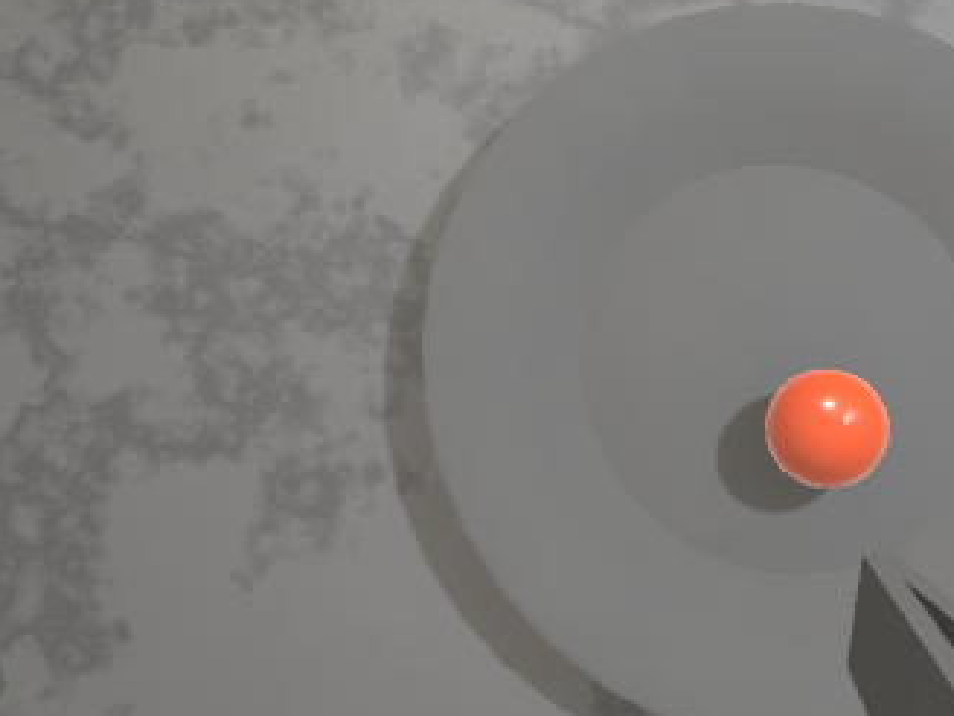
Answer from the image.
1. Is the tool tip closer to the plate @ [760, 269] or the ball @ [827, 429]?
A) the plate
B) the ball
B)
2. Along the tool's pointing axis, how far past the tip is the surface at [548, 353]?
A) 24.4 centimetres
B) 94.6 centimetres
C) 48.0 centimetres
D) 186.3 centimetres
A)
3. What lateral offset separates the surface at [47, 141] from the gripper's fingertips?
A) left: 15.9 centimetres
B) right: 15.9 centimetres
A)
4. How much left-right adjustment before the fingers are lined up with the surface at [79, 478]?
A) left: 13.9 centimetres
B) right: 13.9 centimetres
A)
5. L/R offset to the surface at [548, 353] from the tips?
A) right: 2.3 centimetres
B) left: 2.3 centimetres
A)
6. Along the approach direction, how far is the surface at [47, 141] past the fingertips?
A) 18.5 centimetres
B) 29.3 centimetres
B)
